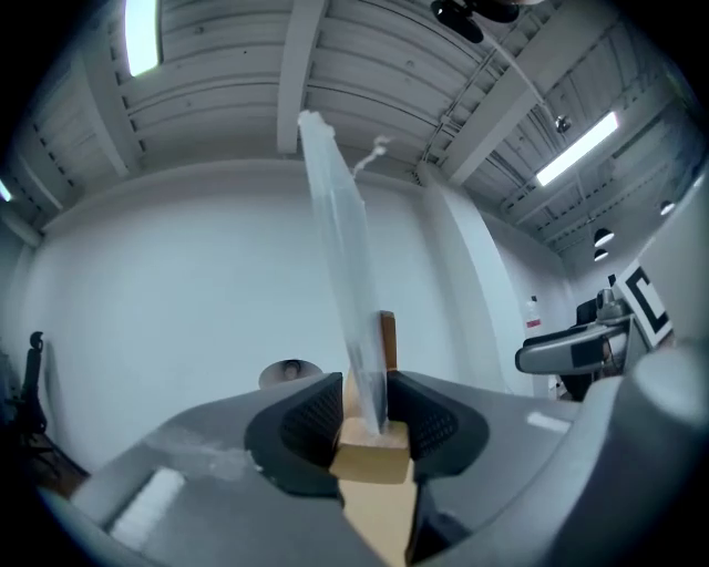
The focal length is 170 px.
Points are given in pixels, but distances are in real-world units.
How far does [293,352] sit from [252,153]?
1532 millimetres

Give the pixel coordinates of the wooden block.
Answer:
(370, 455)

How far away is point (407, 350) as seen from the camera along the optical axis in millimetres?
950

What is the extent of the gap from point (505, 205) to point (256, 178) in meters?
3.370

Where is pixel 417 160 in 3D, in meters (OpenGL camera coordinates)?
(0.628, 1.380, -1.504)

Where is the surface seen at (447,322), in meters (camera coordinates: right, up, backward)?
(0.631, -0.257, -1.109)

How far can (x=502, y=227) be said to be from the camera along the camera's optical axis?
6.467 ft

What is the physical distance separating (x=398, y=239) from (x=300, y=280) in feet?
2.553

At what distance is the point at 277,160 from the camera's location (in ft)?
3.419

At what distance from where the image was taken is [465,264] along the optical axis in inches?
44.45

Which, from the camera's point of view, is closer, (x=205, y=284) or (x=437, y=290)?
(x=205, y=284)

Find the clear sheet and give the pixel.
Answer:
[338,255]

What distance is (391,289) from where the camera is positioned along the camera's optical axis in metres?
1.063

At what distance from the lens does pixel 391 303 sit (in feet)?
3.368

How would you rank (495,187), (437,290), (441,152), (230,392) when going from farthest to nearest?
(495,187), (441,152), (437,290), (230,392)

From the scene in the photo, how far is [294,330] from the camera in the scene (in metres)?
0.812

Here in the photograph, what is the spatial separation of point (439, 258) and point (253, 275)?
1.350 metres

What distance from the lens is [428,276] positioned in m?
1.199

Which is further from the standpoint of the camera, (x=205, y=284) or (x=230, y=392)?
(x=205, y=284)
